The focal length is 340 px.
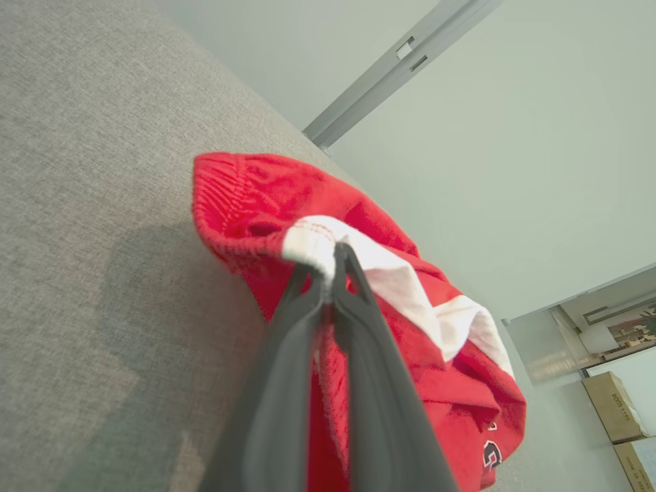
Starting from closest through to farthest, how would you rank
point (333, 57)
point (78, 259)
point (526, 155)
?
point (78, 259) < point (333, 57) < point (526, 155)

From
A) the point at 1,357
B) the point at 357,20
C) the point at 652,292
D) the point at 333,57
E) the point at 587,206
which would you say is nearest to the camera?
the point at 1,357

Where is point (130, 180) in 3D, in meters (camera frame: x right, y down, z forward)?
(-0.093, -0.031, 0.152)

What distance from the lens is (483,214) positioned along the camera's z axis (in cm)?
87.1

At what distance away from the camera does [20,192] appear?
0.115 meters

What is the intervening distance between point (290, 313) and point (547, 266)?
1176 mm

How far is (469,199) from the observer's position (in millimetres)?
832

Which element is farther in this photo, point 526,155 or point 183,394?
point 526,155

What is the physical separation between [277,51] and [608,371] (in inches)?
182.43

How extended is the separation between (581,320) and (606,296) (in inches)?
16.61

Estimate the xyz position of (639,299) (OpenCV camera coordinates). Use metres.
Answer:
(3.719, 0.642, 3.967)

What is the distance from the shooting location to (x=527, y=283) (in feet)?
3.588

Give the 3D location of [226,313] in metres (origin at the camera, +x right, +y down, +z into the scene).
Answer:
(-0.048, 0.032, 0.157)

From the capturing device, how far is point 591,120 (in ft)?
2.243

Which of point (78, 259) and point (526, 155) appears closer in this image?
point (78, 259)

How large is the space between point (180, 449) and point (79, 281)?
0.232 ft

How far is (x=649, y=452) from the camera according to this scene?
9.239 ft

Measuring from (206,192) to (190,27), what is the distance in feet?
1.876

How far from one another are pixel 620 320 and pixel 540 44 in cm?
481.9

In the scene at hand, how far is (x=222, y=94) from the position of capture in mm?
258

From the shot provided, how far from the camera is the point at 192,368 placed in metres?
0.134

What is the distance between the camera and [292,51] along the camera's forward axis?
0.567m

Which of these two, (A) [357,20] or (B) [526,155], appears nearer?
(A) [357,20]
